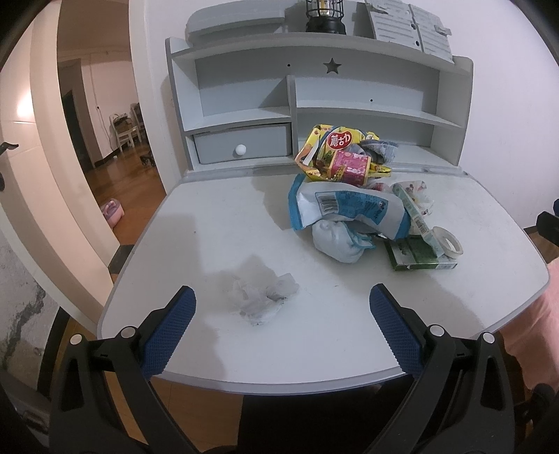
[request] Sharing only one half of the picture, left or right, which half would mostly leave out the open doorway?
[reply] right
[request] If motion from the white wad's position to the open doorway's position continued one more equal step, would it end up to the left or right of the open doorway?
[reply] left
